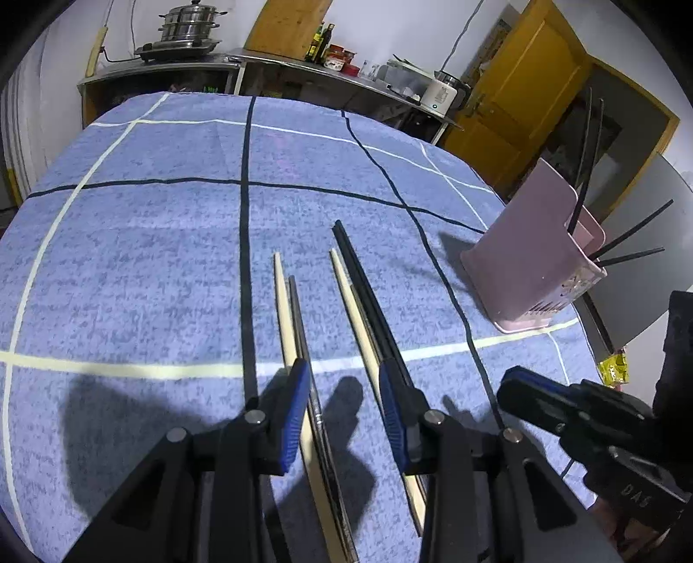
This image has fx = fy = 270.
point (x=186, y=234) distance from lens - 5.9 in
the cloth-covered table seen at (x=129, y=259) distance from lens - 4.8 in
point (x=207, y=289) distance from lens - 5.4 in
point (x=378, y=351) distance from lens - 6.1 in
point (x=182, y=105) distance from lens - 10.2 in
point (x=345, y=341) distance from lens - 6.0 in
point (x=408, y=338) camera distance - 6.7 in
